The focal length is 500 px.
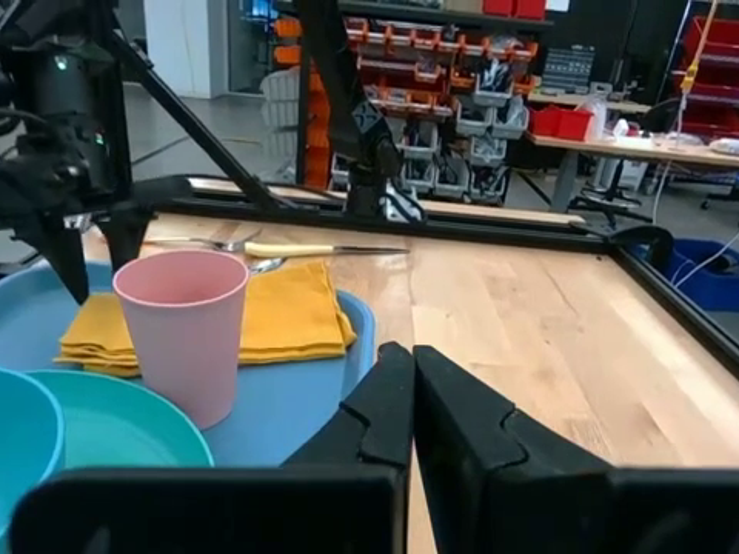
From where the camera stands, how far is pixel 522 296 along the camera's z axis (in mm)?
593

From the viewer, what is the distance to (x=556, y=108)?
2257 mm

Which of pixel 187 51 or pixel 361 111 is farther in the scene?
pixel 187 51

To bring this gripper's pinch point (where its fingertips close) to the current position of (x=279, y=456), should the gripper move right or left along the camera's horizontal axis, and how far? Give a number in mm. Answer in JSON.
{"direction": "left", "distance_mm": 70}

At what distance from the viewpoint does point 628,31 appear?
3488 mm

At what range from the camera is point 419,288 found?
23.13 inches

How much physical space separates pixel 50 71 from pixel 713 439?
601mm

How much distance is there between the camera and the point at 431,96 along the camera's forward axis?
7.578 feet

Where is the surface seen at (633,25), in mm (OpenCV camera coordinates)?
(1823, -1738, 3473)

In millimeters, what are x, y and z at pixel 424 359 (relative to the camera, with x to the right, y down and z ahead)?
(10, 15, 94)

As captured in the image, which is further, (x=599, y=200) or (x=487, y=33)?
(x=599, y=200)

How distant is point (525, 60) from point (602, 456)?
6.850 feet

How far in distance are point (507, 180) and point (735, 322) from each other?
127.9 cm

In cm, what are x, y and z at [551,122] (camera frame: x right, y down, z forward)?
(81.9, -69.5, 226.0)

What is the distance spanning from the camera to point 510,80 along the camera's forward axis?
7.095 ft

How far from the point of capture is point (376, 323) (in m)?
0.469

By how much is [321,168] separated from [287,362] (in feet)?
7.735

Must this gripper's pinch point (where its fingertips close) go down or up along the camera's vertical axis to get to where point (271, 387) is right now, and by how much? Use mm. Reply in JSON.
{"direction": "down", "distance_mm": 70}

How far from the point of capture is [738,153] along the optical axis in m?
2.263

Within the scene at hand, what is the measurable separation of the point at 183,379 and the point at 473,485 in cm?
29.7

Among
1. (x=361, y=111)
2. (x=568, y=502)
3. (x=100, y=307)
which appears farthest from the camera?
(x=361, y=111)

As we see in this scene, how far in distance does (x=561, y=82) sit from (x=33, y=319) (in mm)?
3811

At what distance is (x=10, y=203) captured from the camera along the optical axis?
0.379 metres

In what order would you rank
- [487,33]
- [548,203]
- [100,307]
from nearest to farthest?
[100,307] < [487,33] < [548,203]

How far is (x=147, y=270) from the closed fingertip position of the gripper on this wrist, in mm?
284

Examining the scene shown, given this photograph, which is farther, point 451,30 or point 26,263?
point 451,30

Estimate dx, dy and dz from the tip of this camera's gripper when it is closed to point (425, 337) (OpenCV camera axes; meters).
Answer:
(0.047, 0.041, 0.386)
